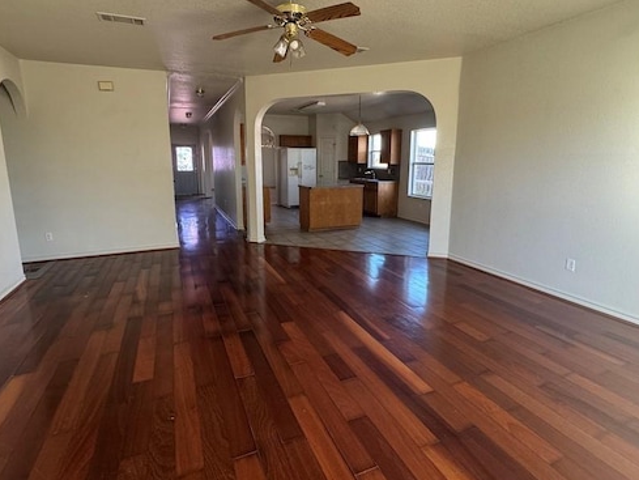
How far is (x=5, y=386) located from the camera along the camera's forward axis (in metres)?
2.05

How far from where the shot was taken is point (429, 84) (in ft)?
14.5

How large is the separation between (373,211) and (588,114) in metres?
5.48

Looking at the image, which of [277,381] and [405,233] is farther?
[405,233]

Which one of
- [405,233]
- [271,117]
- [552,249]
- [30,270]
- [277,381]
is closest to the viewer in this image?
[277,381]

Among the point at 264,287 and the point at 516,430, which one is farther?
the point at 264,287

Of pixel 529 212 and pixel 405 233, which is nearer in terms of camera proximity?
pixel 529 212

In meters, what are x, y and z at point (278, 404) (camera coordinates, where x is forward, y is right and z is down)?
(1.94, -0.23, 0.89)

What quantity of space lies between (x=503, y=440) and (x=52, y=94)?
5.70m

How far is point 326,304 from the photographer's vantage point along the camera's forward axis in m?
3.27

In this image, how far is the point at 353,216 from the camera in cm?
692

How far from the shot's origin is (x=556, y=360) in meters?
2.43

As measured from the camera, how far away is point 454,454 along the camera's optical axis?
5.45 feet

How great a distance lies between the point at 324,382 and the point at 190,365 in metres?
0.89

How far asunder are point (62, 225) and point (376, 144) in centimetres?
692

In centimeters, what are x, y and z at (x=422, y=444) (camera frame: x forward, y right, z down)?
(171, 48, 95)

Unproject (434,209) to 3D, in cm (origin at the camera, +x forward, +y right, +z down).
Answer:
(483, 159, -44)

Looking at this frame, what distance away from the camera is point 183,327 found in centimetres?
278

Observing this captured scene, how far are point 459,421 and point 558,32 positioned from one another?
3506 mm

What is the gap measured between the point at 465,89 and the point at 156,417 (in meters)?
4.58

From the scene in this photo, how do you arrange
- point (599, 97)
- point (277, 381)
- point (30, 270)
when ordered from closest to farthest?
point (277, 381) → point (599, 97) → point (30, 270)

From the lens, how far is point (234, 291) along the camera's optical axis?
3.57 meters

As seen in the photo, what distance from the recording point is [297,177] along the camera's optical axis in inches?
372
